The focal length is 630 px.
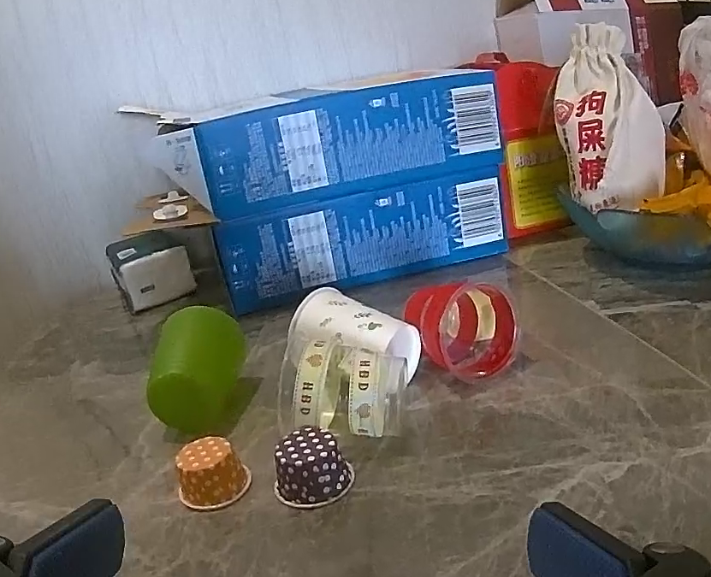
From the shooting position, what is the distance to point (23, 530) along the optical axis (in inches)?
14.64

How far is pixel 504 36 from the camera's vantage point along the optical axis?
34.28 inches

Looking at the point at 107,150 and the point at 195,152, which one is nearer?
the point at 195,152

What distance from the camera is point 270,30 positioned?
0.818 m

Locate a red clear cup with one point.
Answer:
(468,328)

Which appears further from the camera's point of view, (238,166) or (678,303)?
(238,166)

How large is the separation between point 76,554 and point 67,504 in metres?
0.347

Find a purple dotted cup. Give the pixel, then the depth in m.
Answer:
(311, 468), 0.355 m

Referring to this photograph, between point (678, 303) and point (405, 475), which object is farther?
point (678, 303)

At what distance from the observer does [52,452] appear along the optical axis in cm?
46.5

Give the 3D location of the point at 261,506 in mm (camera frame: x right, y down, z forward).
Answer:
(-56, 131, 365)

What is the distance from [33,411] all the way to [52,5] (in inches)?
21.45

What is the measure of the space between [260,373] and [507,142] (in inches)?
14.52

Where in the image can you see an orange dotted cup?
(213,473)

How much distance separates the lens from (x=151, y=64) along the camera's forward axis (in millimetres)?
790

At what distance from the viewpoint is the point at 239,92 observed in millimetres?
835

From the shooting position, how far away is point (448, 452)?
1.266 ft

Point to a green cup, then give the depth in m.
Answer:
(196, 369), 0.445 m

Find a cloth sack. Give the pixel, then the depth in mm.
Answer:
[608, 127], 549 mm

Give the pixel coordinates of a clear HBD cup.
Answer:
(344,391)

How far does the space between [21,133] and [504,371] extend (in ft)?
2.289

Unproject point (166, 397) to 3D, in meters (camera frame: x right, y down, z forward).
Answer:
(-0.137, 0.077, 0.443)

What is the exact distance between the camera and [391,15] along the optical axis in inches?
33.53
